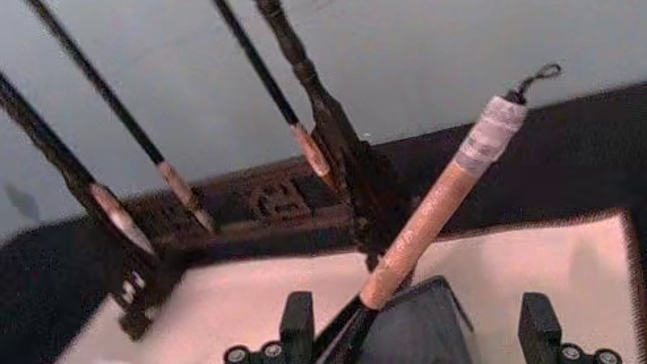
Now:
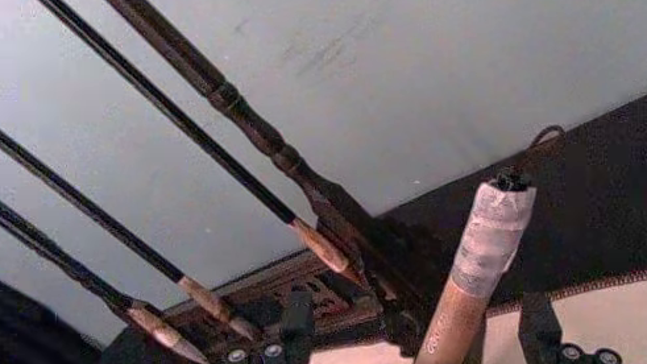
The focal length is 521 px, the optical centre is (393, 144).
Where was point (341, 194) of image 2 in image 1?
[339, 110]
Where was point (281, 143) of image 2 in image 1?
[304, 55]
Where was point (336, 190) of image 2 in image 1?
[336, 105]
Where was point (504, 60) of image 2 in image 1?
[472, 42]
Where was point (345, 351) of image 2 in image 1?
[285, 261]
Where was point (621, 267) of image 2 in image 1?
[536, 216]
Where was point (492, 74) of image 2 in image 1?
[459, 52]
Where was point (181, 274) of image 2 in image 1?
[161, 158]
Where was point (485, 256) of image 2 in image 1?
[486, 145]
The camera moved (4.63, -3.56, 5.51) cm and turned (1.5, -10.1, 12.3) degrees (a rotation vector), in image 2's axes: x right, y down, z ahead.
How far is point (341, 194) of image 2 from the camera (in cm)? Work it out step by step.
Same point in image 1: (339, 110)
Lens distortion: small
With the camera's turn undone = (339, 110) rotated by (-1.5, 10.1, -12.3) degrees = (426, 126)
Disparity in x = 426 - 341 = 85 px
Pixels from centre = 426 - 393 = 33 px
Depth = (focal length · move right - pixels from centre · move ahead) / disparity = (521 · 4.63 - 33 · 5.51) / 85 = (2412.23 - 181.83) / 85 = 2230.4 / 85 = 26.2 cm
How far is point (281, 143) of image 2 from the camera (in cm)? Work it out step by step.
Same point in image 1: (304, 55)
Lens distortion: small
With the camera's turn undone = (304, 55) rotated by (-1.5, 10.1, -12.3) degrees = (381, 81)
Disparity in x = 381 - 281 = 100 px
Pixels from centre = 381 - 393 = -12 px
Depth = (focal length · move right - pixels from centre · move ahead) / disparity = (521 · 4.63 - (-12) · 5.51) / 100 = (2412.23 - (-66.12)) / 100 = 2478.35 / 100 = 24.8 cm
